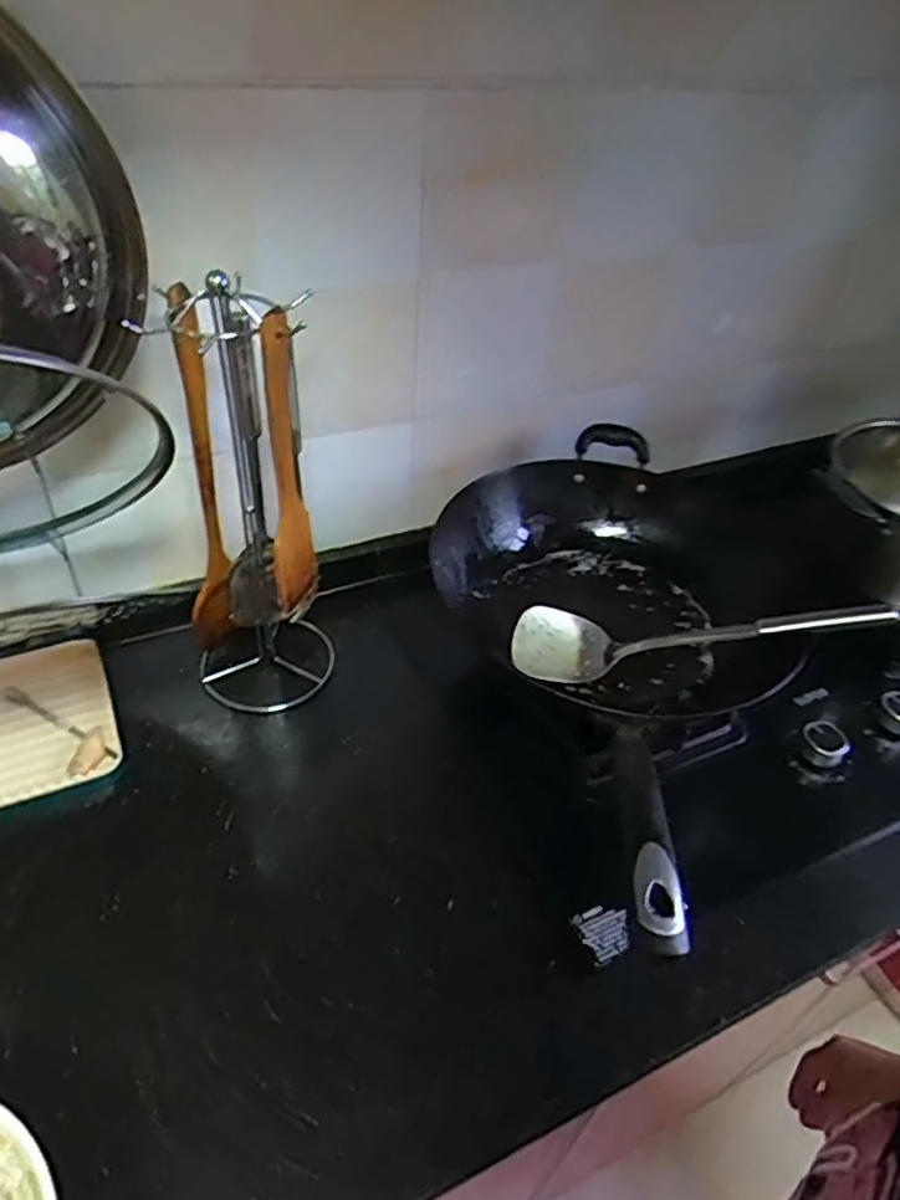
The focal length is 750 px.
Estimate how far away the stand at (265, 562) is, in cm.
69.0
